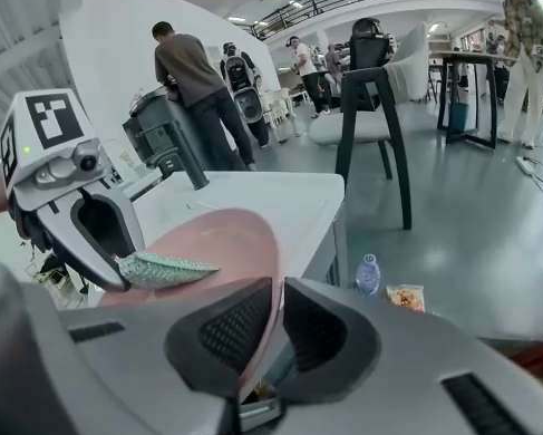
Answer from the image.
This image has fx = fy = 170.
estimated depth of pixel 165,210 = 401 mm
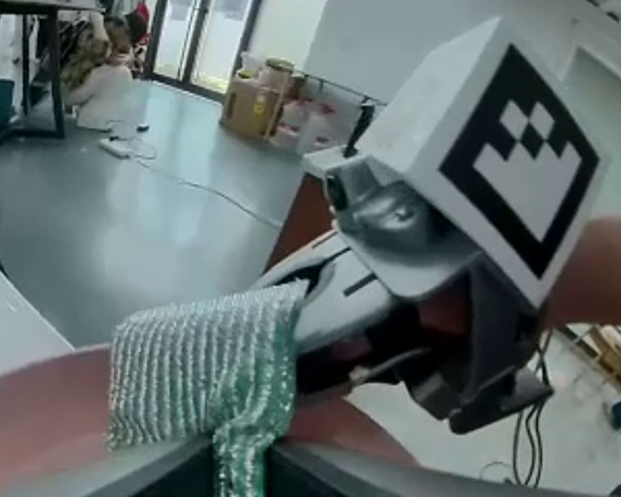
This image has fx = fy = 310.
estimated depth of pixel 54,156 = 1218 mm
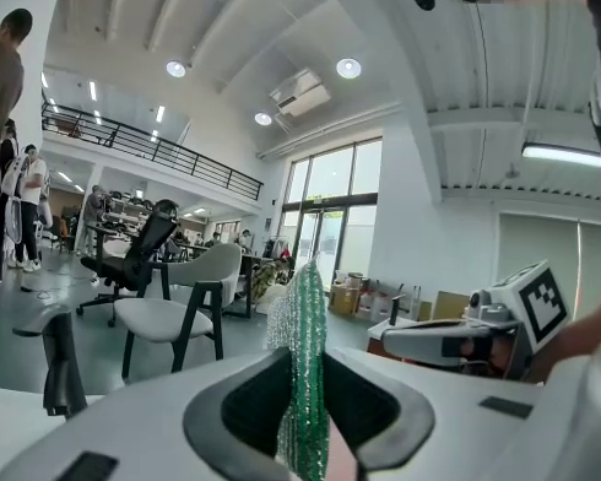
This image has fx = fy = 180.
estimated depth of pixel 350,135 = 4529 mm
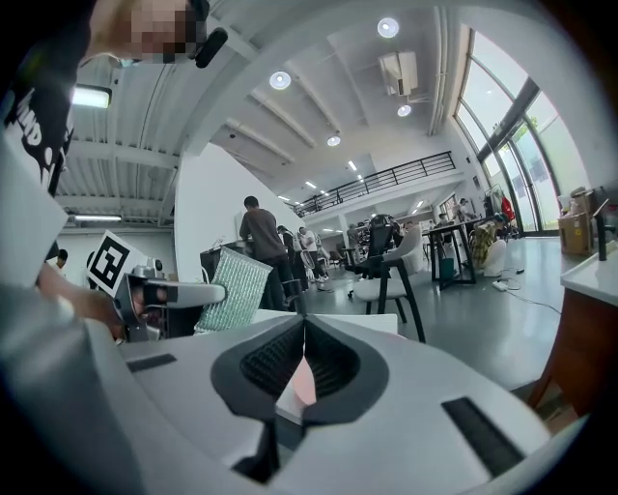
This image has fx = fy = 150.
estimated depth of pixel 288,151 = 5947 mm
